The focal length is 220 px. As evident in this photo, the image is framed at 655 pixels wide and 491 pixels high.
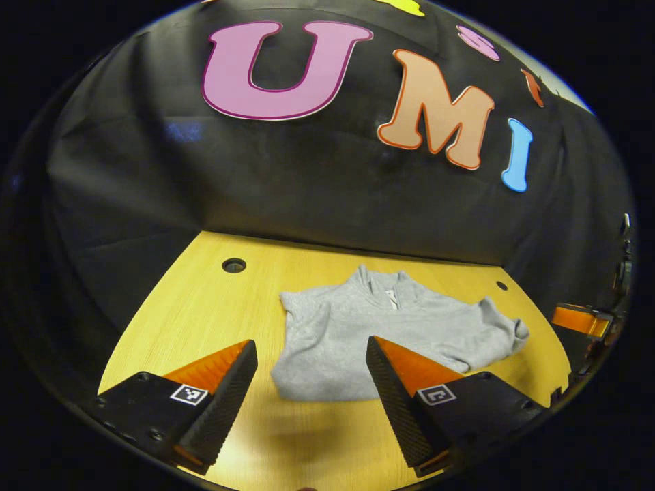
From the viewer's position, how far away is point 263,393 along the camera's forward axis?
0.21m

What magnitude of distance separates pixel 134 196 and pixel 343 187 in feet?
1.62

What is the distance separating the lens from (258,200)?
458 millimetres

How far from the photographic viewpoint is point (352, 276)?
18.07 inches

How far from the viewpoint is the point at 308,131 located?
371 millimetres

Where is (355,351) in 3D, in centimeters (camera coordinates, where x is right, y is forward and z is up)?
(4.5, 29.7, -18.3)

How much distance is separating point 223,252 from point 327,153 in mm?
340

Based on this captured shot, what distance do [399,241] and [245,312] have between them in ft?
1.36

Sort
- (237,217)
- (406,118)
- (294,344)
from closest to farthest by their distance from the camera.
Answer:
(294,344), (406,118), (237,217)

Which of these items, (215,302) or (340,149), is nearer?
(215,302)

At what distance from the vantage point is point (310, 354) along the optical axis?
0.28 m

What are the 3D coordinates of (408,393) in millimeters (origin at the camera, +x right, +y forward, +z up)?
(38, 71, -74)

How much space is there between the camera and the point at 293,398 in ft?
0.69

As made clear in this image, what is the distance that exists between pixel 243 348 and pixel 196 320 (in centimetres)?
24.3

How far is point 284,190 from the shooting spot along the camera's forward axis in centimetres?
44.8

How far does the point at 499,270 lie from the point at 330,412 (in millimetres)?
829

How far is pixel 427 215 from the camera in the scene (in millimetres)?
503

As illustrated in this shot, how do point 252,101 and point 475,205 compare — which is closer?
point 252,101

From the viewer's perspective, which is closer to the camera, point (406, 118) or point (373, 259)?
point (406, 118)

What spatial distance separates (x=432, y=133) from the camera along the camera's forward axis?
1.234 ft

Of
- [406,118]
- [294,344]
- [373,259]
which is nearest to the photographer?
[294,344]

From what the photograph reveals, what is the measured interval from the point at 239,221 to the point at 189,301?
0.816 ft

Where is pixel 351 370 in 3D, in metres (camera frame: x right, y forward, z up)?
(0.038, 0.264, -0.203)
